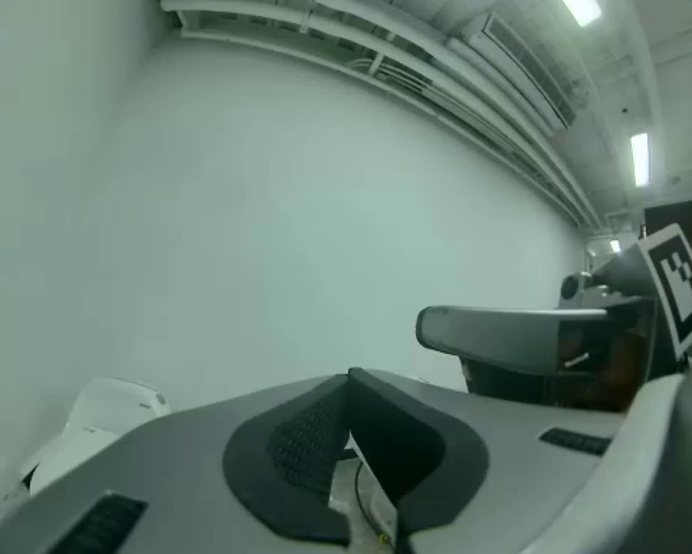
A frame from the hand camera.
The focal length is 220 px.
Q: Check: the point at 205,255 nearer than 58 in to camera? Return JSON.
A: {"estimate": true}
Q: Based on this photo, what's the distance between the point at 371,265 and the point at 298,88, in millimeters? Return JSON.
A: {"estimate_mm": 1142}
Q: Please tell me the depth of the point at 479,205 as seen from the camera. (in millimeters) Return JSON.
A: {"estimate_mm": 1589}
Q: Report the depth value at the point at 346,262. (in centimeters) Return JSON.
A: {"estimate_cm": 113.0}
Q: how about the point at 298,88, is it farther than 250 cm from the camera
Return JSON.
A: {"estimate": false}
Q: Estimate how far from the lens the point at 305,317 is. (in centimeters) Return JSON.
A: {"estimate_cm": 104.7}
